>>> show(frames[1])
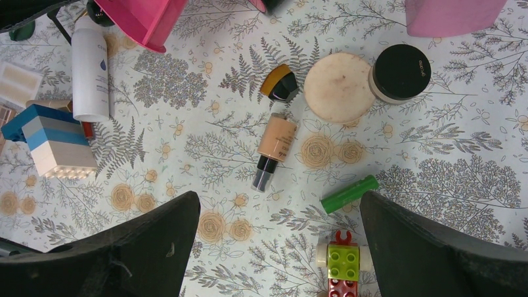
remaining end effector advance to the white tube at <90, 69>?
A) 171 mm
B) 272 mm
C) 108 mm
B)

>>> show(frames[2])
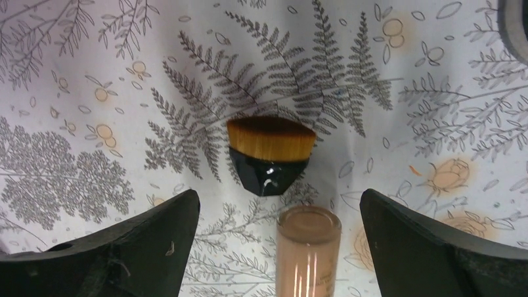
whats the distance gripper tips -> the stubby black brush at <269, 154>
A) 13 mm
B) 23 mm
B)

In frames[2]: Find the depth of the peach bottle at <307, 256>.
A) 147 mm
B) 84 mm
A)

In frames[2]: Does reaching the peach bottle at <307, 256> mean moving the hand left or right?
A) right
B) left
A)

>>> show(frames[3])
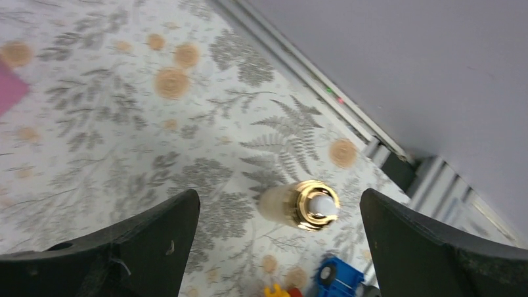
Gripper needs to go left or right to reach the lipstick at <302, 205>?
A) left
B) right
B)

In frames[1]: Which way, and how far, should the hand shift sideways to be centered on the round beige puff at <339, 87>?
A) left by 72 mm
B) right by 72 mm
B)

